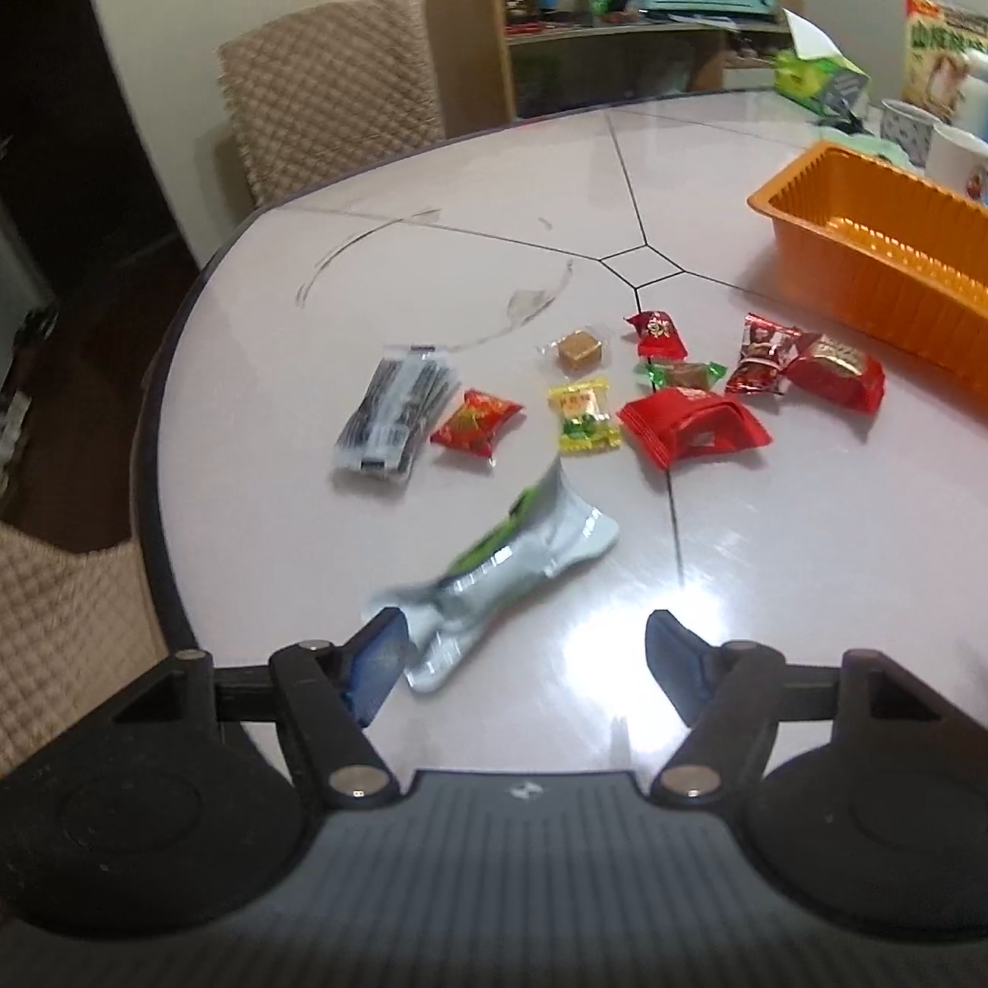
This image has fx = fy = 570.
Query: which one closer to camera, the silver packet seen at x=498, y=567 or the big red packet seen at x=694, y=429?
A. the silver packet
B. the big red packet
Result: A.
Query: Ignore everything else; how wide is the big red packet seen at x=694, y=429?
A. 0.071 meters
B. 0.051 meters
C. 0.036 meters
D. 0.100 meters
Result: C.
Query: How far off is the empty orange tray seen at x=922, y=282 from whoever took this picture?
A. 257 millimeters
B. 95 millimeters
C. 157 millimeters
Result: A.
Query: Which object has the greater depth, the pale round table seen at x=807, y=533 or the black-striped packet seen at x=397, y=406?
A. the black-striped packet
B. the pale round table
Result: A.
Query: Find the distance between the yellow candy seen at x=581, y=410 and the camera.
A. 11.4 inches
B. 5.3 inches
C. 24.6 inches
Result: A.
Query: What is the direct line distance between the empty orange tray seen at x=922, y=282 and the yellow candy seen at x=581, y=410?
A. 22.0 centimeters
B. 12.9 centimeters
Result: A.
